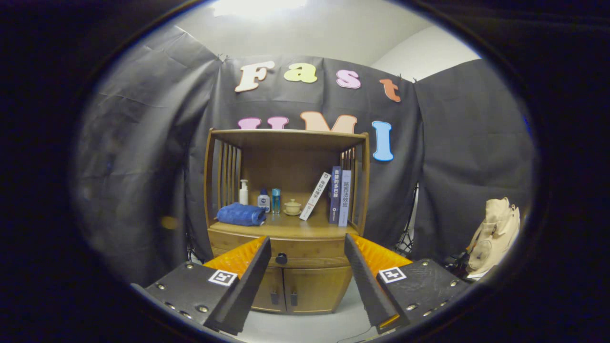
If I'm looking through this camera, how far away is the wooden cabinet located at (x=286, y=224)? 60.9 centimetres.
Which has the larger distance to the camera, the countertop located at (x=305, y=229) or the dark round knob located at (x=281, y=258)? The countertop.
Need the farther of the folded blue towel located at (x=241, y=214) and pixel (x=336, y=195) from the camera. Pixel (x=336, y=195).
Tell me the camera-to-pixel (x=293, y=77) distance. 86.0 centimetres.
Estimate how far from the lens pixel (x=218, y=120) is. 81.8 centimetres.
